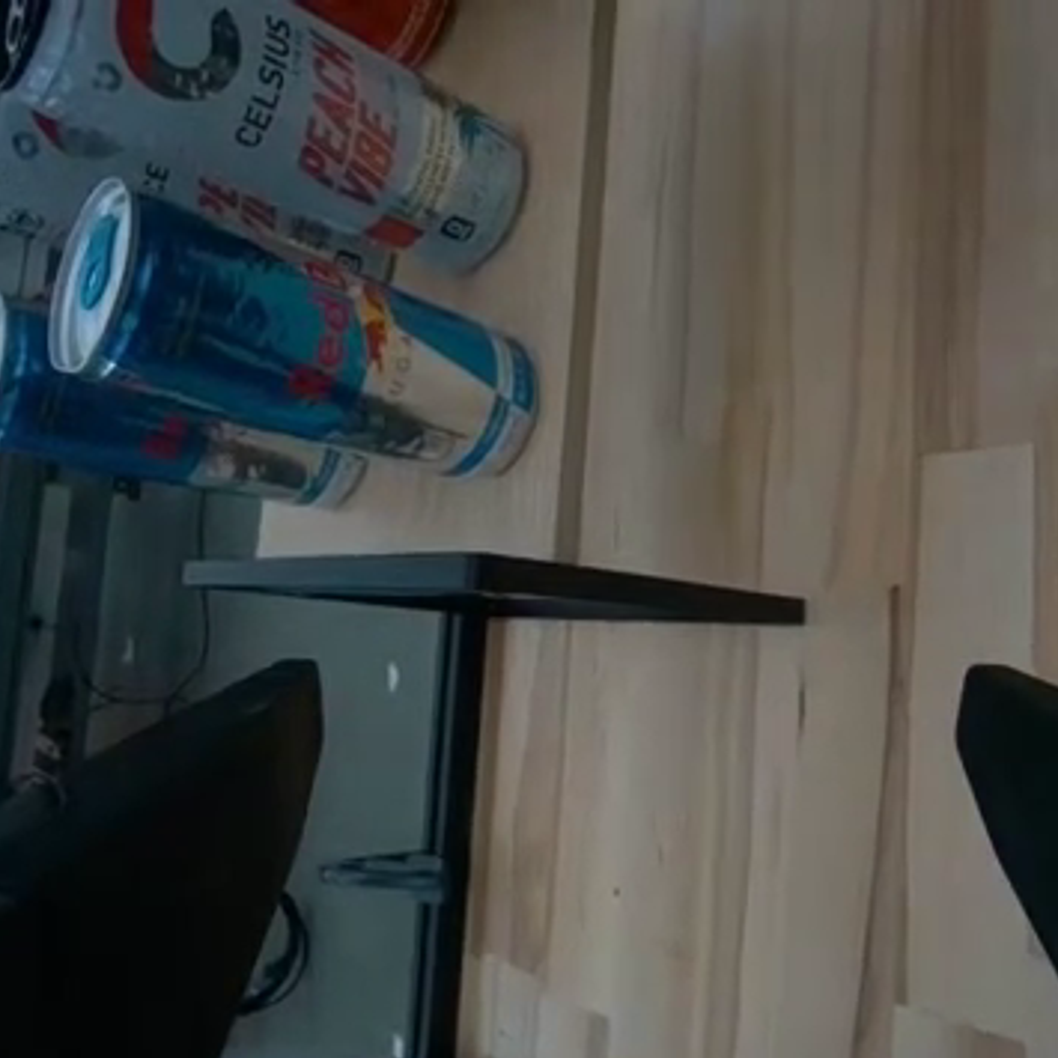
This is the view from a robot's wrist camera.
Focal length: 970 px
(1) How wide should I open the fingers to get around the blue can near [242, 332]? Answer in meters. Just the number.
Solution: 0.048
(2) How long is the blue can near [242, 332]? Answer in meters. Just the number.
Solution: 0.138
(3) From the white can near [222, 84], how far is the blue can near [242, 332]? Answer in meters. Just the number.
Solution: 0.070
